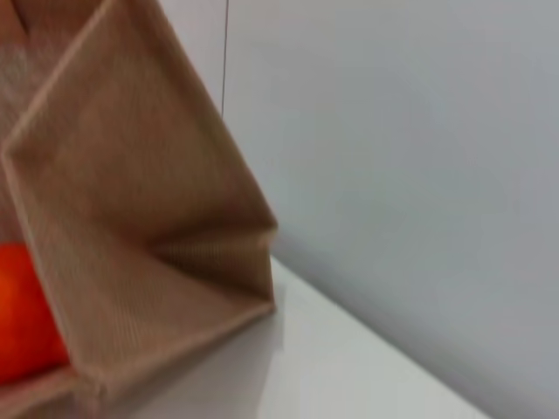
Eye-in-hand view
Give the depth of point 338,19 relative to the camera. Roughly is fine.

Looking through the camera, point 338,19 is about 14 in away.

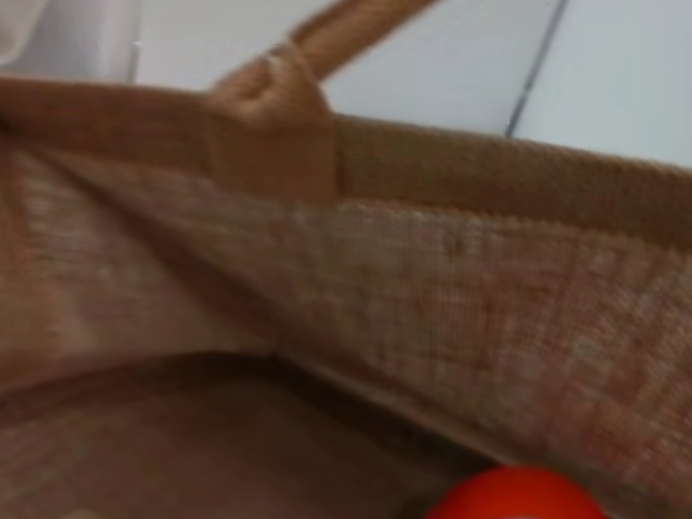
Give the depth of point 473,106 relative to the camera. Roughly is fine.

Looking through the camera, point 473,106 is about 30 in away.

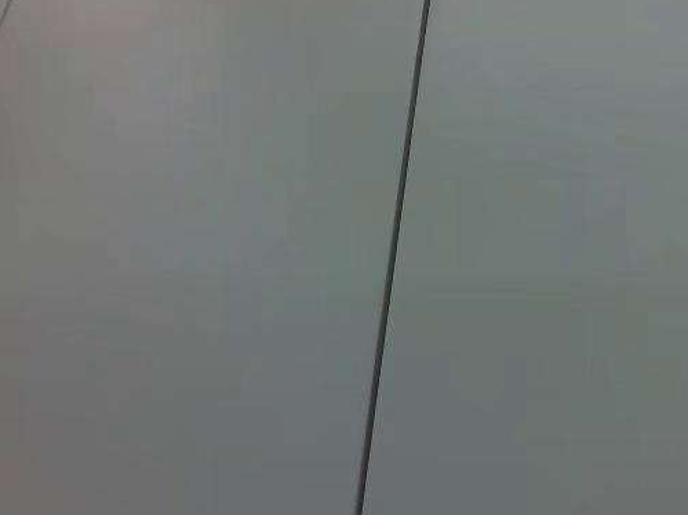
Give the depth of the wall @ 185,247 relative to the camera. Roughly is fine.

Looking through the camera, the wall @ 185,247 is about 20 in away.

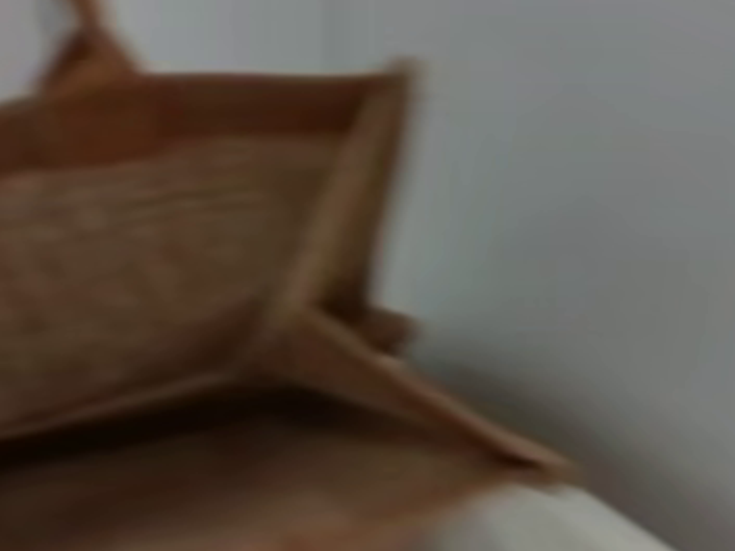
Give the depth of point 554,527 relative to the camera. Roughly is fine.

Looking through the camera, point 554,527 is about 20 in away.

